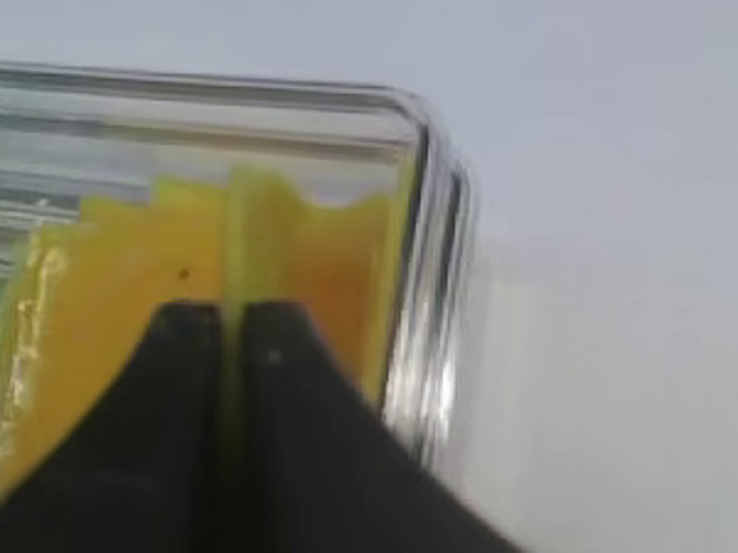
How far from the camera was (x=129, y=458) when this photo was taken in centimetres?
8.6

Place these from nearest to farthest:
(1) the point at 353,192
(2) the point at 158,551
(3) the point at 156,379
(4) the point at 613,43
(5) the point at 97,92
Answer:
(2) the point at 158,551 < (3) the point at 156,379 < (1) the point at 353,192 < (5) the point at 97,92 < (4) the point at 613,43

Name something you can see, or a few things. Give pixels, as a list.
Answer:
- thin yellow cheese slice [291,261]

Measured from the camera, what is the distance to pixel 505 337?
9.10 inches

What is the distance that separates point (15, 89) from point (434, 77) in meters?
0.084

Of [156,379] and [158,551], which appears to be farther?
[156,379]

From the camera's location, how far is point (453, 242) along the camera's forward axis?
18.7 centimetres

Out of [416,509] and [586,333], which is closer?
[416,509]

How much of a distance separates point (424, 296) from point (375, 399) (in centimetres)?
1.8

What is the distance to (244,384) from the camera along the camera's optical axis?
0.344 feet

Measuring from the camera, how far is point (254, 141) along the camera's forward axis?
0.668 feet

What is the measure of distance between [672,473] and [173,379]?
0.141 metres

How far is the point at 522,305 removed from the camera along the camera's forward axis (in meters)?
0.231

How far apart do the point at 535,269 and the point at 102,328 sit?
0.082 meters

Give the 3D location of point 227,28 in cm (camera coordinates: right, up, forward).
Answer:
(-3.1, 5.5, 25.9)

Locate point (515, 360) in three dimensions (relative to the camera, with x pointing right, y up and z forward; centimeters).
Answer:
(2.7, -1.5, 23.0)

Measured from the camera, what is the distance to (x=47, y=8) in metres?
0.273

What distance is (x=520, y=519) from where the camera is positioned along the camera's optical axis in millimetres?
224
